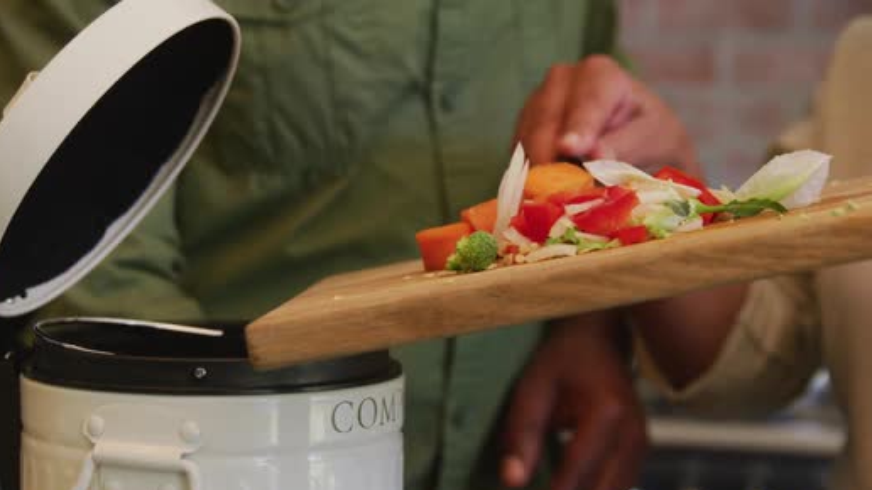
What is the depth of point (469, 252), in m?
1.085
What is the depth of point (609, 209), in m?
1.081
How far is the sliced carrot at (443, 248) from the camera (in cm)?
113.9
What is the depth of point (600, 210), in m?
1.093
